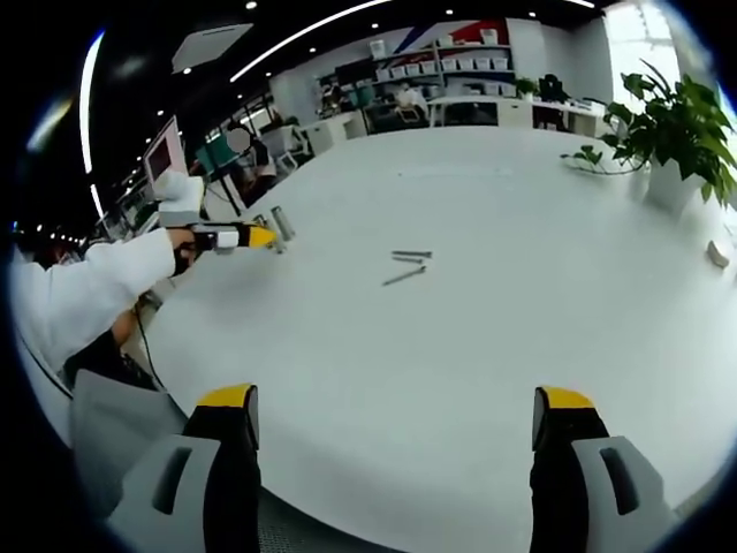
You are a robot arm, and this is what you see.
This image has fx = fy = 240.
**Can you tell how far the spot at pixel (x=446, y=151) is from the camera?**
23.4 inches

**5 inches: is the spot at pixel (x=430, y=272) farther than that from the camera?**
Yes

**the spot at pixel (x=522, y=180) vs the spot at pixel (x=358, y=103), which is further away**
The spot at pixel (x=358, y=103)

**Can you measure the spot at pixel (x=430, y=272) to the spot at pixel (x=446, y=151)?**
19.2 inches

**I'd like the distance from the camera to the spot at pixel (x=332, y=371).**
8.5 inches

**What depth does the camera see the spot at pixel (x=369, y=366) at?**
8.3 inches

**How much distance separates the camera from the spot at pixel (x=579, y=269)?**
8.7 inches

